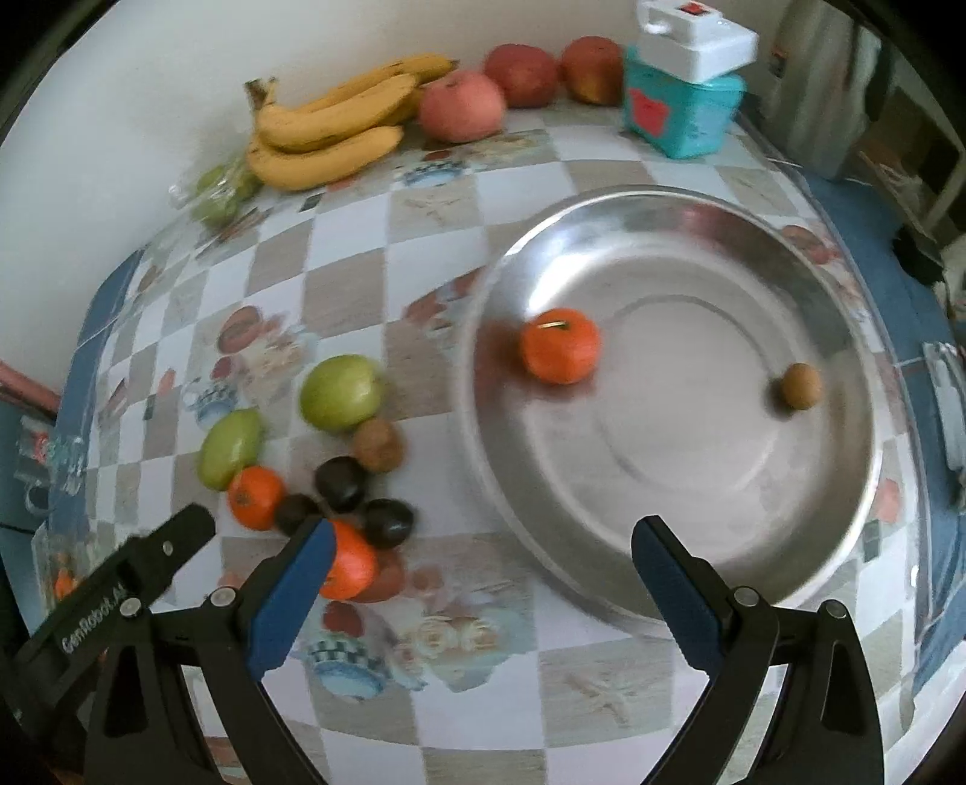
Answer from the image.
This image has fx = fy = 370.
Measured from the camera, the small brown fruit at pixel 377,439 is 166mm away.
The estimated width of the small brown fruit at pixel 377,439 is 24mm.
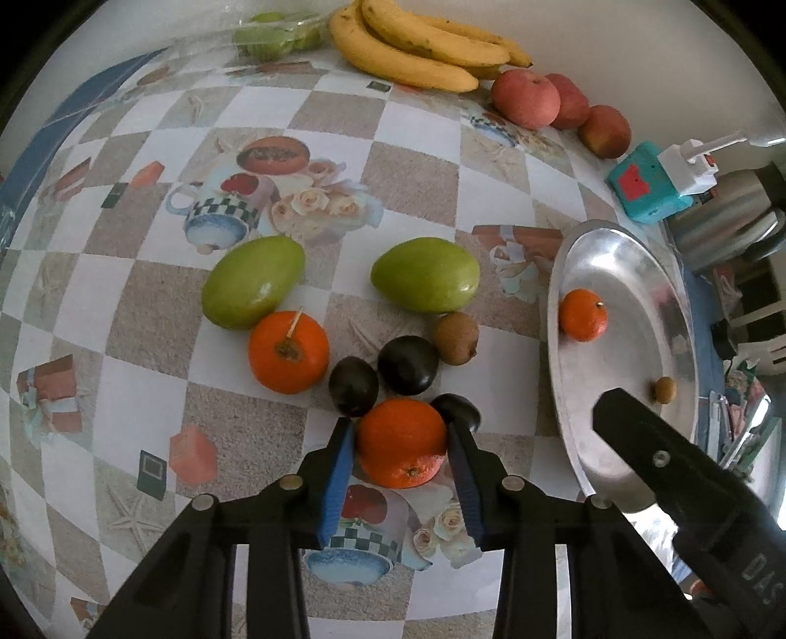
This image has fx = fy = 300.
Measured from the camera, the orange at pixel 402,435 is 108mm away.
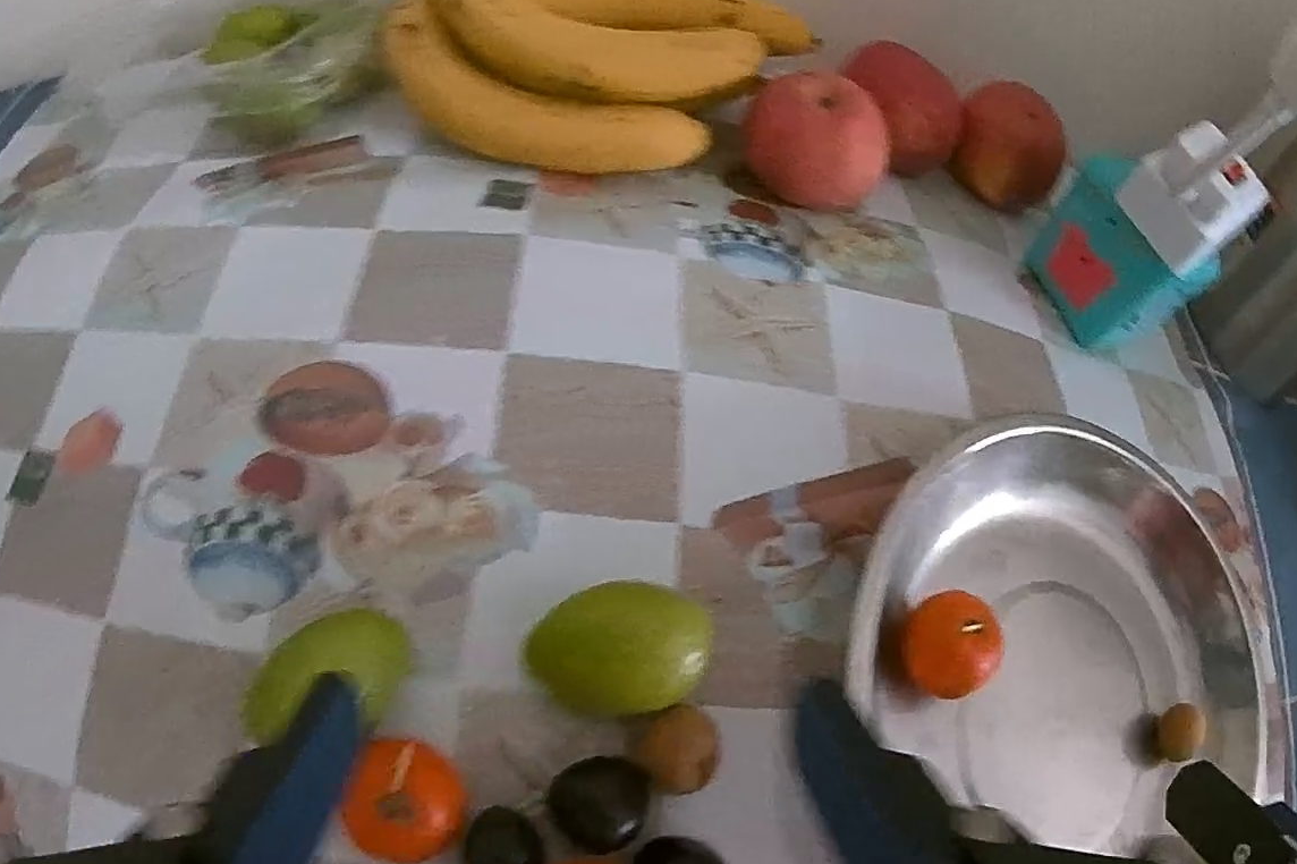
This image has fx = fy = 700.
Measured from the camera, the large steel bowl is 234mm away.
